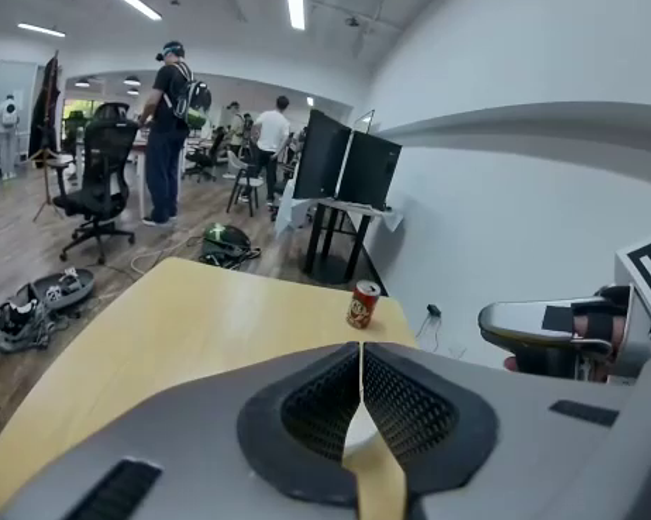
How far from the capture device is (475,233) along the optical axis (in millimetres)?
904

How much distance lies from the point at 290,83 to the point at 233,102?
1.30m

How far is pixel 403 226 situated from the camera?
1682 mm

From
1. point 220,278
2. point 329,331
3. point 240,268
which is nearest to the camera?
point 329,331

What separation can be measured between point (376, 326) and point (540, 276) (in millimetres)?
672

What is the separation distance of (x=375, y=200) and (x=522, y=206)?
943 millimetres

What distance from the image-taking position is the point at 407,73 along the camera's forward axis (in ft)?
5.25

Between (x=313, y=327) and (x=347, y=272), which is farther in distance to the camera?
(x=347, y=272)

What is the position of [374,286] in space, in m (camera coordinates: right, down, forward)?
(0.098, 0.056, 0.427)

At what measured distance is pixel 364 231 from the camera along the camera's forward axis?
184.6 centimetres

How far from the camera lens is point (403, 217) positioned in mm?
1702

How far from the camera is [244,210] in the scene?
293.1cm

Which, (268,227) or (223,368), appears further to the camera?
(268,227)

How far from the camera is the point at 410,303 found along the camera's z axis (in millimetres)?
1408

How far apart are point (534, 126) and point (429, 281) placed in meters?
1.03

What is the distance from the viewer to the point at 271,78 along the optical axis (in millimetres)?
3335

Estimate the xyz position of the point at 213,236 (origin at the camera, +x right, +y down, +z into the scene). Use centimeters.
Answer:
(-92.6, -18.2, 168.7)

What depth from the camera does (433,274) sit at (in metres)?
1.21

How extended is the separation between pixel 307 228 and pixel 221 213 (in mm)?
1158

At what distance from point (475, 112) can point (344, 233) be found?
2.19m

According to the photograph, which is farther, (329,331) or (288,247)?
(288,247)

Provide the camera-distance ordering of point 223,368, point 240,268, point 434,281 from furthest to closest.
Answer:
point 240,268
point 434,281
point 223,368

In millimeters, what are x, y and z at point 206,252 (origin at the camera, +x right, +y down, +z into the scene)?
(-974, -44, 1669)
